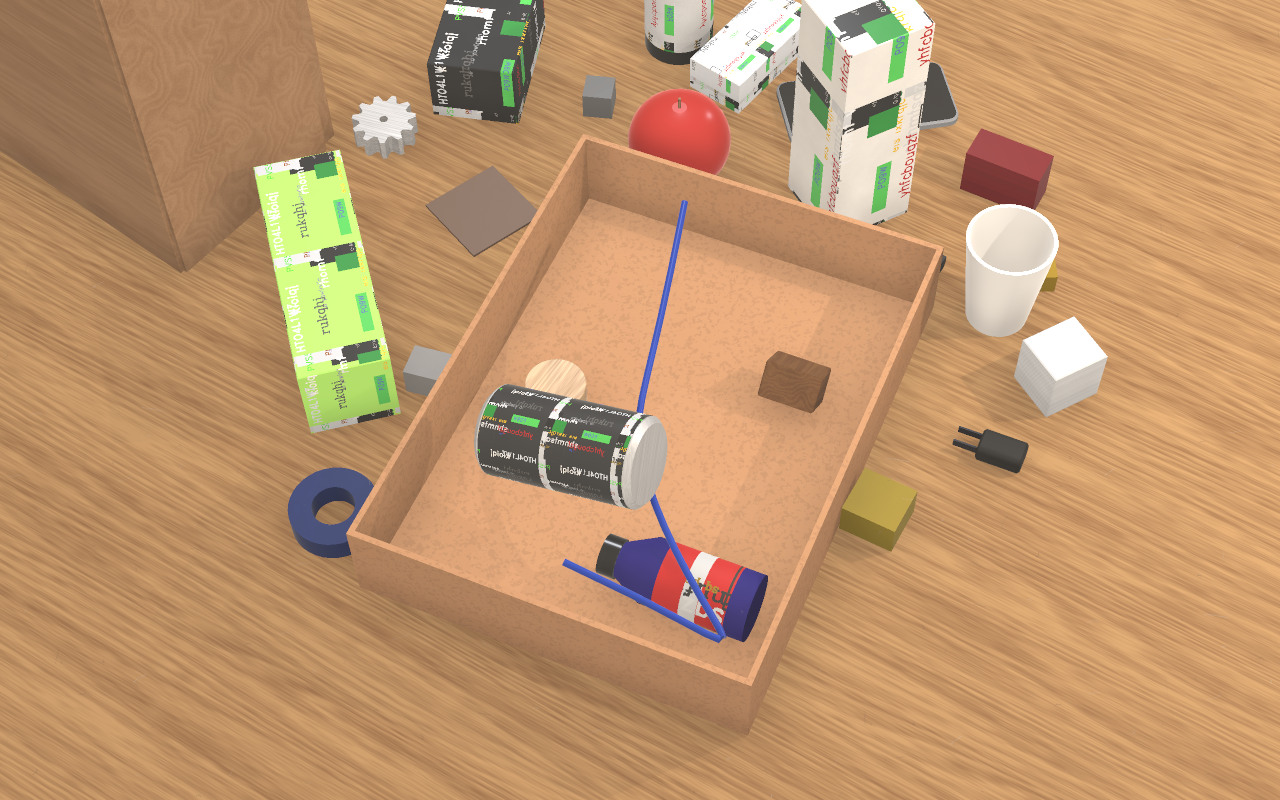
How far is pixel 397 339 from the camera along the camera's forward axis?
1574 millimetres

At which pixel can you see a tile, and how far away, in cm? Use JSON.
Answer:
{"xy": [483, 211], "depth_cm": 164.4}

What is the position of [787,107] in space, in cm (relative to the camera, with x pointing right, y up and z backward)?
(12.5, 24.7, -169.7)

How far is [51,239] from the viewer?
64.39 inches

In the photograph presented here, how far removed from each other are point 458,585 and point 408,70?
21.76 inches

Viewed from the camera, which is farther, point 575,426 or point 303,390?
point 303,390

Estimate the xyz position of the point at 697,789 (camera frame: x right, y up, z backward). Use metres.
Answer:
(0.039, -0.263, -1.356)

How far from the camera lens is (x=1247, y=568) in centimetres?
144.7

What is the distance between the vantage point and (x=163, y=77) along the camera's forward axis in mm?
1465

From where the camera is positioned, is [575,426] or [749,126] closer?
[575,426]

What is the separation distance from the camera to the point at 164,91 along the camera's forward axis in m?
1.475

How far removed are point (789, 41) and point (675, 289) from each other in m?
0.265

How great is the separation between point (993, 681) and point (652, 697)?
0.238 metres

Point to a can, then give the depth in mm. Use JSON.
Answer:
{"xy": [571, 446], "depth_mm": 1367}

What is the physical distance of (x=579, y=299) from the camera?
1.590 meters

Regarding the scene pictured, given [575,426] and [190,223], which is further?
[190,223]

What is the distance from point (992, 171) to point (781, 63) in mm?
218

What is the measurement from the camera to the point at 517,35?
5.493 ft

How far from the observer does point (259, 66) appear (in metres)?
1.552
